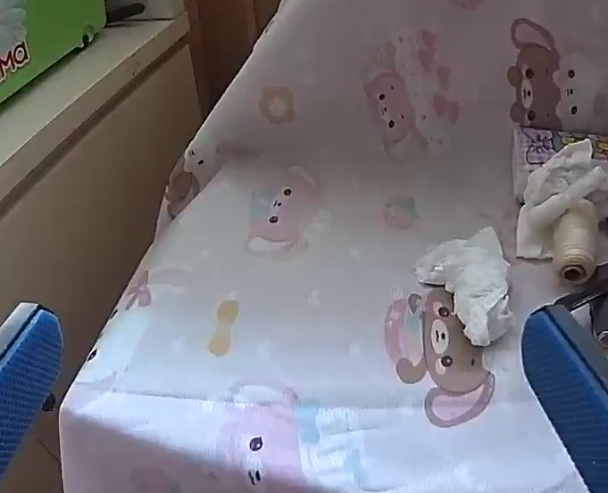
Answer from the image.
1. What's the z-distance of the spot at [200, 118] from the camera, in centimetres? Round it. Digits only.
67
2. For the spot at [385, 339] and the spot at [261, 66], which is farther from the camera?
spot at [261, 66]
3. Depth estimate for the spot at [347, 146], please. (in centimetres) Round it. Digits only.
37
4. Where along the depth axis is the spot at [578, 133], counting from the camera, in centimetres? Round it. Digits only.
33
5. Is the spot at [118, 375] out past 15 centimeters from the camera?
Yes
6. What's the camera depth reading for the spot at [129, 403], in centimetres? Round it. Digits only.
24
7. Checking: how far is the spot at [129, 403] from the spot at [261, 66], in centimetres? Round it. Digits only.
22
